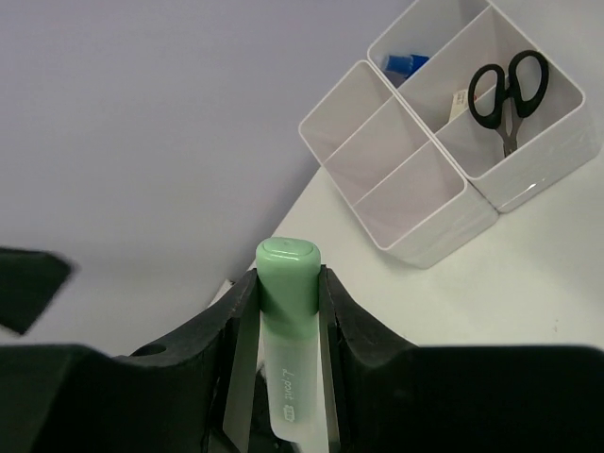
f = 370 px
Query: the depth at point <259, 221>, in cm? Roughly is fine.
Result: 60 centimeters
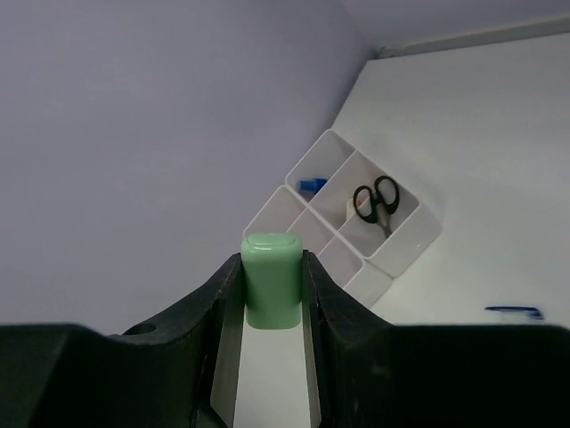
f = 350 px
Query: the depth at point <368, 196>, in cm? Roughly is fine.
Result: 42 centimeters
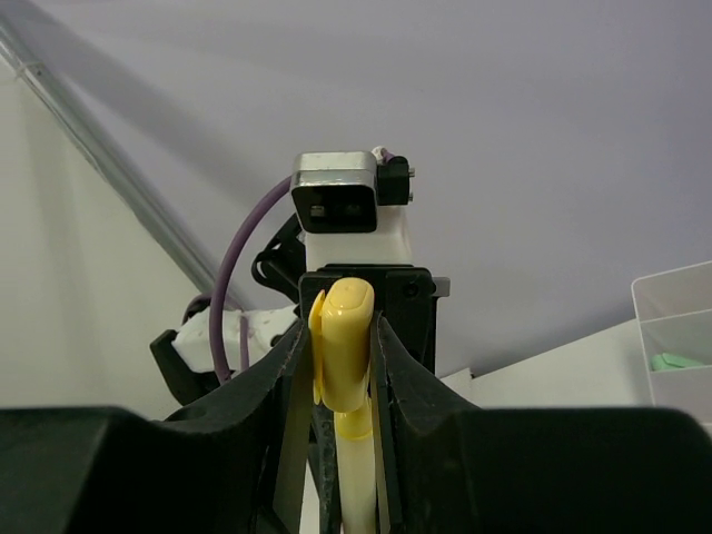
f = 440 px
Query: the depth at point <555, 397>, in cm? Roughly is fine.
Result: 59 centimeters
